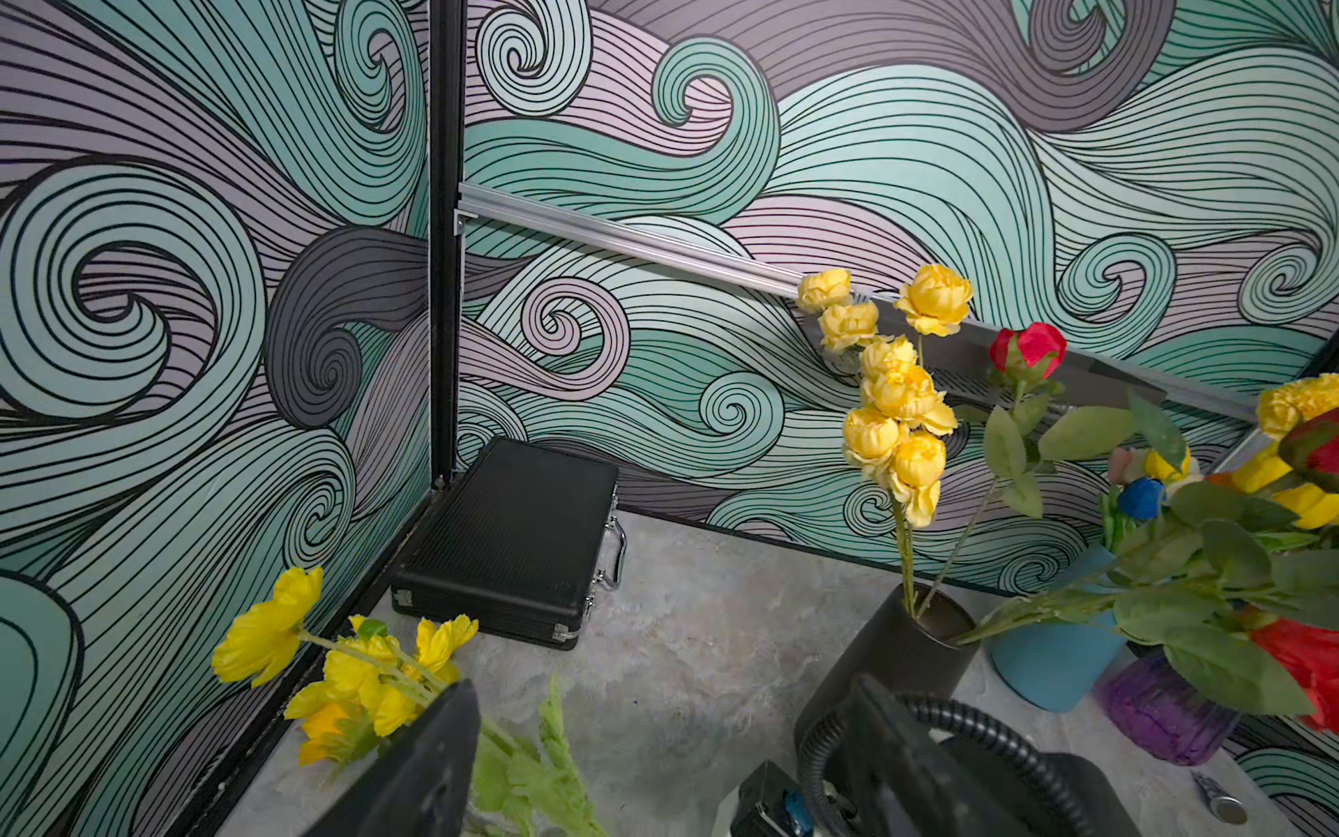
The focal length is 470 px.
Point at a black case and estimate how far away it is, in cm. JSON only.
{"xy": [504, 547], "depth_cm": 55.3}
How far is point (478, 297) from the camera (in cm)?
67.8
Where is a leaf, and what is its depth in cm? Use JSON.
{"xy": [1090, 431], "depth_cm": 37.9}
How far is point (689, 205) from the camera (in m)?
0.608
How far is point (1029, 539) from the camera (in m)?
0.804
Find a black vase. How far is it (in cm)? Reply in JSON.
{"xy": [899, 649], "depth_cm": 39.9}
